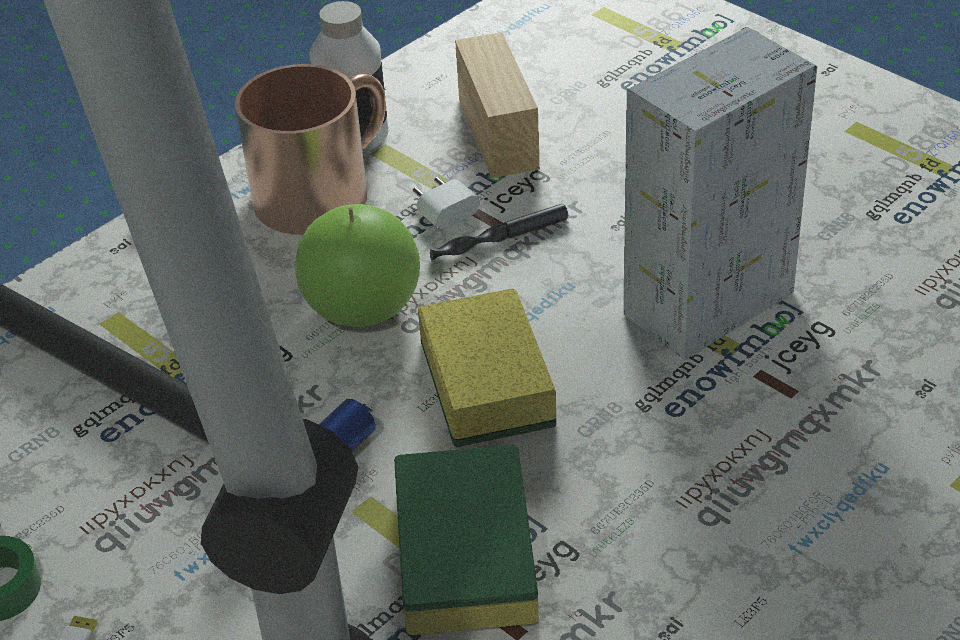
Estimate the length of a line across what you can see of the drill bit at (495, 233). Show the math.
True span ≈ 10.5 cm
Edges: (430, 255), (567, 210)
Span in the image = √((567 - 430)² + (255 - 210)²) = 144 px
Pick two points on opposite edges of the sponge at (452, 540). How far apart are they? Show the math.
True span ≈ 7.3 cm
Edges: (399, 545), (529, 533)
Span in the image = √((529 - 399)² + (545 - 533)²) = 131 px
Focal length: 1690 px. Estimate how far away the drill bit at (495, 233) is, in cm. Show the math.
Distance = focal length · true span / span in the image = 1690 · 10.5 / 144 = 123.2 cm
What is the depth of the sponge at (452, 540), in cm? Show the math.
Distance = focal length · true span / span in the image = 1690 · 7.3 / 131 = 94.2 cm
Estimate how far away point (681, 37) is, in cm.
136.9
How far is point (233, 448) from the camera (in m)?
0.740
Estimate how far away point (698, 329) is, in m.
1.082
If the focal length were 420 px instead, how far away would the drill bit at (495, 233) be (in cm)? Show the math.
Distance = focal length · true span / span in the image = 420 · 10.5 / 144 = 30.6 cm
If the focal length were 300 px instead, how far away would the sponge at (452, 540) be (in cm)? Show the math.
Distance = focal length · true span / span in the image = 300 · 7.3 / 131 = 16.7 cm
